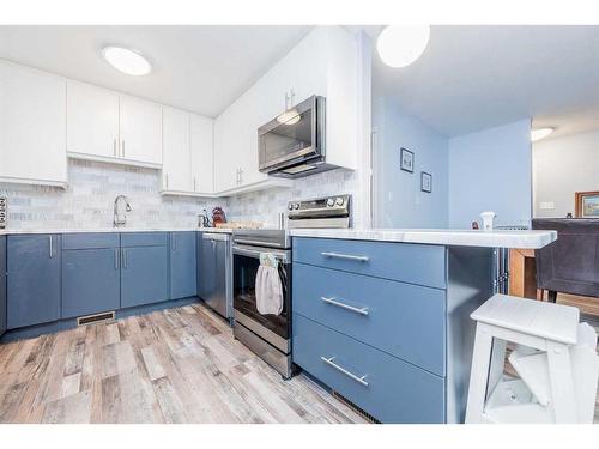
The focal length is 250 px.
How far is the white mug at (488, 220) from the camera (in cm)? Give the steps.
Endpoints: (488, 211), (488, 230)
Actual span ≈ 9.4 cm
Span in the image = 230 − 211 = 19 px
Distance = focal length × actual span / span in the image = 250 × 9.4 / 19 = 123.7 cm
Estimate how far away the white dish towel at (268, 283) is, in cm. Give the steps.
Endpoints: (267, 252), (269, 314)
Actual span ≈ 36.1 cm
Span in the image = √((269 − 267)² + (314 − 252)²) = 62 px
Distance = focal length × actual span / span in the image = 250 × 36.1 / 62 = 145.6 cm
